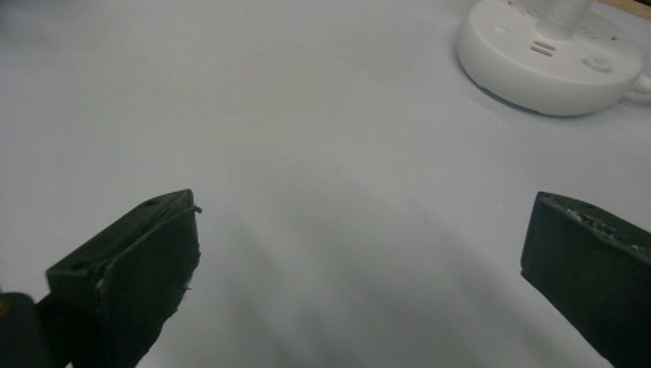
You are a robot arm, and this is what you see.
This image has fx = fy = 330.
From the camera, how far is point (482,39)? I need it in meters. 0.219 metres.
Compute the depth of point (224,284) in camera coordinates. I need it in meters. 0.144 metres.
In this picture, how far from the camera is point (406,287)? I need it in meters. 0.148 metres.
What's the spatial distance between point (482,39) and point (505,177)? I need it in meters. 0.096 metres.
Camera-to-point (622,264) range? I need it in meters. 0.063 metres.
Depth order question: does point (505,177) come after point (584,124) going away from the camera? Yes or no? No.
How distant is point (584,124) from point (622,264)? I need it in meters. 0.202 metres.
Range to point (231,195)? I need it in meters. 0.171 metres.
